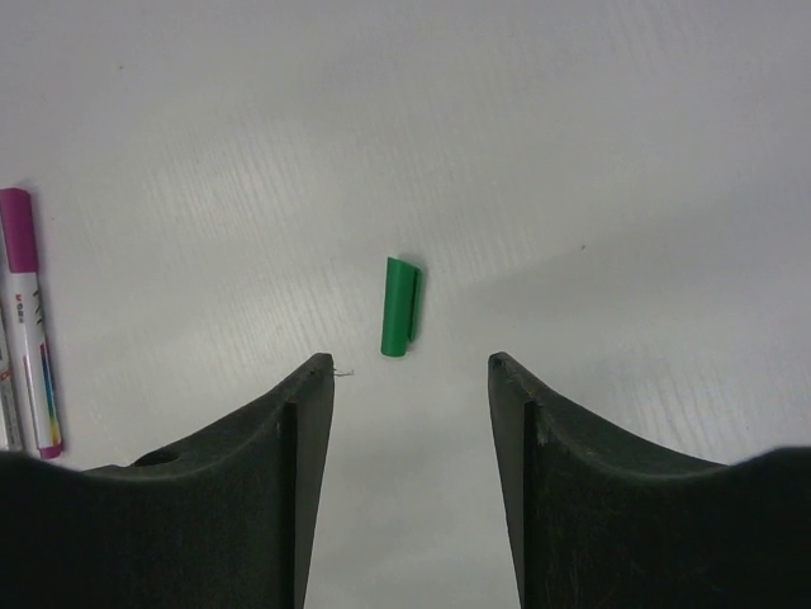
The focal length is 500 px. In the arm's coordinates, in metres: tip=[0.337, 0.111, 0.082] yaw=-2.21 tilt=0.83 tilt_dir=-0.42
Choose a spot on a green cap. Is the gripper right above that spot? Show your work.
Green cap: at (398, 307)
Spot straight below the gripper: (449, 334)
Gap right in the picture ≈ -0.020 m
Gap up in the picture ≈ 0.012 m
Picture right, in the arm's axes = (cos(yaw), sin(yaw)) = (cos(-2.21), sin(-2.21)) = (-0.597, -0.803)
Picture up, in the arm's axes = (-sin(yaw), cos(yaw)) = (0.803, -0.597)
Move = gap right × picture right + gap up × picture up = -0.020 × (-0.597, -0.803) + 0.012 × (0.803, -0.597) = (0.022, 0.009) m
Target = tip + move = (0.337, 0.111) + (0.022, 0.009) = (0.359, 0.120) m
Length of the move = √(0.022² + 0.009²) = 0.024 m
Lined up (within 0.02 m)? 0.024 ≥ 0.02, so no
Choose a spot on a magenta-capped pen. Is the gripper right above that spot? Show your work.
Magenta-capped pen: at (27, 317)
Spot straight below the gripper: (449, 334)
Gap right in the picture ≈ -0.217 m
Gap up in the picture ≈ 0.005 m
Picture right, in the arm's axes = (cos(yaw), sin(yaw)) = (cos(-2.21), sin(-2.21)) = (-0.597, -0.803)
Picture up, in the arm's axes = (-sin(yaw), cos(yaw)) = (0.803, -0.597)
Move = gap right × picture right + gap up × picture up = -0.217 × (-0.597, -0.803) + 0.005 × (0.803, -0.597) = (0.134, 0.171) m
Target = tip + move = (0.337, 0.111) + (0.134, 0.171) = (0.471, 0.282) m
Length of the move = √(0.134² + 0.171²) = 0.217 m
Lined up (within 0.02 m)? 0.217 ≥ 0.02, so no
